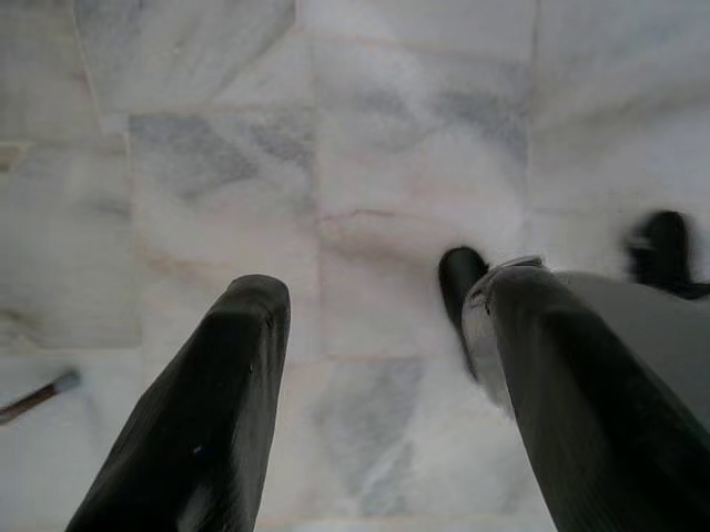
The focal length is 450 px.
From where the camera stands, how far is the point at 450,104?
0.591 m

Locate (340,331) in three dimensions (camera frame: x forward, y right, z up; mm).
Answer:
(627, -25, -91)

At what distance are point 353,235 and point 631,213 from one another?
370mm

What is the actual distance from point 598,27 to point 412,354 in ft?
1.611

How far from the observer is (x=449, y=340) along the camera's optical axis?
62.2cm

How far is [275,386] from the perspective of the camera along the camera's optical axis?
3.41 inches

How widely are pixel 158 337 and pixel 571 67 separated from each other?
670 mm

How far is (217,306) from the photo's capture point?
0.268 ft

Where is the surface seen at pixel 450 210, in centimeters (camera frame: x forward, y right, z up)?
(60.5, 12.5, 7.6)

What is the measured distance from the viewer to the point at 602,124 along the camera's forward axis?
0.583 meters

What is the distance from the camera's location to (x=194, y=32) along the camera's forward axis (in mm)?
602

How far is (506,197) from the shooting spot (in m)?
0.600

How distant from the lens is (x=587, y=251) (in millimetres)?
599

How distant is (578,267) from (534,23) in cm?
32.4

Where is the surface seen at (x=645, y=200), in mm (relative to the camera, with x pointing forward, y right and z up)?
(588, 378, 88)

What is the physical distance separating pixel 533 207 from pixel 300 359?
1.244 feet

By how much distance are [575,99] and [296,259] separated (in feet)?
1.391

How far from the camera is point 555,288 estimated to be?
0.288 feet
